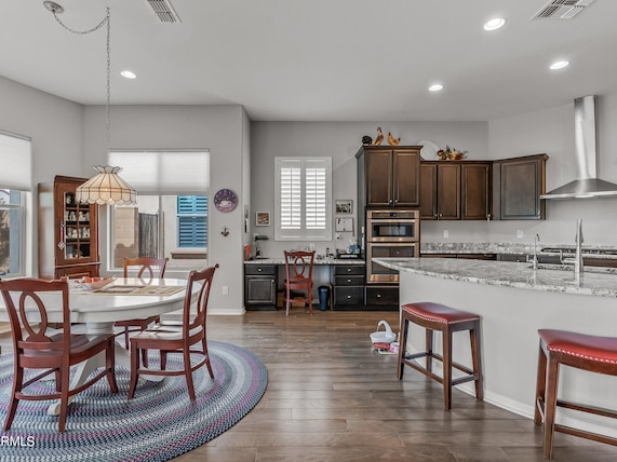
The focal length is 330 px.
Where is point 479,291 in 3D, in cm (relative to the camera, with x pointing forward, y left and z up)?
(249, -129, -46)

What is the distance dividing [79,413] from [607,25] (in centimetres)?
532

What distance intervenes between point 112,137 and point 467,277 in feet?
16.7

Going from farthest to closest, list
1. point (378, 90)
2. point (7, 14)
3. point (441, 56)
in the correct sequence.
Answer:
point (378, 90) > point (441, 56) > point (7, 14)

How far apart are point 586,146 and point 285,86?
14.3 feet

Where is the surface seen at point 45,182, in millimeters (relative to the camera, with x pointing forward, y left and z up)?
(4314, 3490, 638)

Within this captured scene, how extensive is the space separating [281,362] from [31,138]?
431cm

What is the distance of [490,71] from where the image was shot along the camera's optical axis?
3.90 m

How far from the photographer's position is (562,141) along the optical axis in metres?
5.10

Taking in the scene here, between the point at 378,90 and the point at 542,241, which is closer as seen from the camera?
the point at 378,90

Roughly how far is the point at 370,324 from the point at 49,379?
3422 mm

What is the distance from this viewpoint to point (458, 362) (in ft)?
8.76

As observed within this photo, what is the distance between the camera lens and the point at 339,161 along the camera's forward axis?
227 inches

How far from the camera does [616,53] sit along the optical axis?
350cm

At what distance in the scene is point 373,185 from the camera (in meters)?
5.13

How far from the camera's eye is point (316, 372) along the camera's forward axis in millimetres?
2915

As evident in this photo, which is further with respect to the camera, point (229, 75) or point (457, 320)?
point (229, 75)

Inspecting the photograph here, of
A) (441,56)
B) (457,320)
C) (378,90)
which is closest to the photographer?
(457,320)

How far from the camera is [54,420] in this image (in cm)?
216

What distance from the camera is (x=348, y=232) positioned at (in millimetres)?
5763

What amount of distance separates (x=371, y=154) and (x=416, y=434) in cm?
396

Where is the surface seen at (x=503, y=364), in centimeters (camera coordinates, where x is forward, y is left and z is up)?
(235, -138, -95)

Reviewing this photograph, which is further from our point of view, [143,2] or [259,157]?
[259,157]
